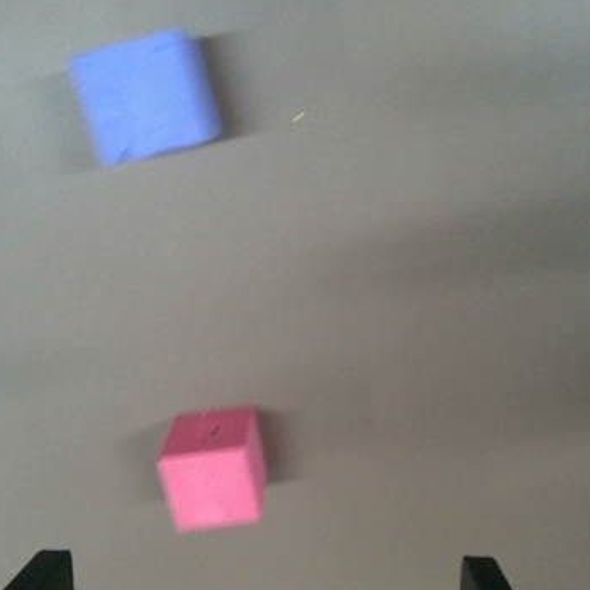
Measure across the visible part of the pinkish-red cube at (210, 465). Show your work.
Physical size: about 8.5 cm
Edges: (204, 410), (219, 528)
Apparent size = sqrt((219 - 204)^2 + (528 - 410)^2) = 119 px
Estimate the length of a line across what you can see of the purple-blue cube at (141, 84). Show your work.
Physical size: about 5.9 cm
Edges: (130, 41), (160, 154)
Apparent size = sqrt((160 - 130)^2 + (154 - 41)^2) = 117 px
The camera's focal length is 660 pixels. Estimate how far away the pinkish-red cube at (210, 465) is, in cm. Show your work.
Distance from the camera = focal length * physical size / apparent size = 660 * 8.5 / 119 = 47.1 cm
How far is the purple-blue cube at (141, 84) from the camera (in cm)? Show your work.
Distance from the camera = focal length * physical size / apparent size = 660 * 5.9 / 117 = 33.3 cm
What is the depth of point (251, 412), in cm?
48.5
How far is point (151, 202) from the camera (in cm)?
43.2
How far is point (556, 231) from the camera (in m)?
0.44
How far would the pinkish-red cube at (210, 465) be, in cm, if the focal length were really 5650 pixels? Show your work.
Distance from the camera = focal length * physical size / apparent size = 5650 * 8.5 / 119 = 403.6 cm
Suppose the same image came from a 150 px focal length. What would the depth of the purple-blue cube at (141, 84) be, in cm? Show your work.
Distance from the camera = focal length * physical size / apparent size = 150 * 5.9 / 117 = 7.6 cm
